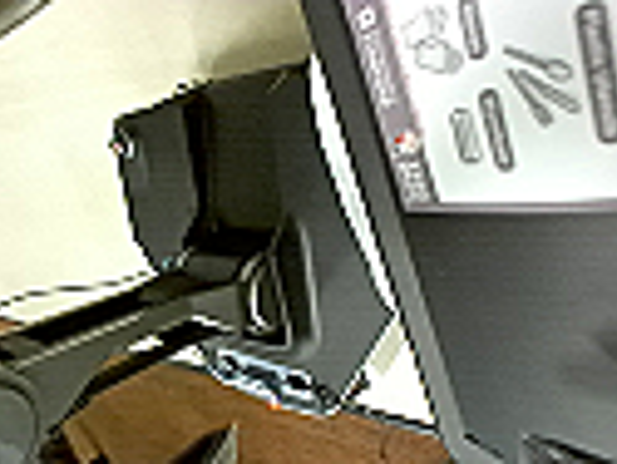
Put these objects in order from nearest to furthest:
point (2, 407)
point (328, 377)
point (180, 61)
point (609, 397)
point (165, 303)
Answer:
point (609, 397) → point (2, 407) → point (165, 303) → point (328, 377) → point (180, 61)

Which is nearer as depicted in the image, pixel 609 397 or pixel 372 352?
pixel 609 397

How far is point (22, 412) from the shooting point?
0.437m

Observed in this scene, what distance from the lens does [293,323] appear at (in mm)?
711

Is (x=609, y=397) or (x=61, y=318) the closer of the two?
(x=609, y=397)

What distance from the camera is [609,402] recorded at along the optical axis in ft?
0.428

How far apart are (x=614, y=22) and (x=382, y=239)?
0.107m

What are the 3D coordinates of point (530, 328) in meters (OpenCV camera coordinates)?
(0.070, 0.030, 0.139)

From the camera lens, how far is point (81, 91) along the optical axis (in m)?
1.396

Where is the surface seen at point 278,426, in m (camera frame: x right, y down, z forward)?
(-0.097, 0.648, 1.481)

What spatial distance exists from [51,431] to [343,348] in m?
0.387

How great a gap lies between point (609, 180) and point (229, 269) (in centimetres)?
59.3

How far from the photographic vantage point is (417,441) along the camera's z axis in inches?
44.56

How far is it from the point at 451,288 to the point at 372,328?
49.6 centimetres

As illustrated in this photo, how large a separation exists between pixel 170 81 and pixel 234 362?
2.402 feet

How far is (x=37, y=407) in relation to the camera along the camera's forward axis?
0.446 metres

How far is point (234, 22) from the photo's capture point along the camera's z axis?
3.149 ft

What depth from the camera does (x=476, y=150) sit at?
0.408ft

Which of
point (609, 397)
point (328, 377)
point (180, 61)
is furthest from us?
point (180, 61)

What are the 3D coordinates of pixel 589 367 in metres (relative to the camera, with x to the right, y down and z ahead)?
(0.083, 0.040, 0.130)

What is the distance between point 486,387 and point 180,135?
704 mm

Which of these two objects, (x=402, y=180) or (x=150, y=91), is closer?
(x=402, y=180)

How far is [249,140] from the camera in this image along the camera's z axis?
28.71 inches
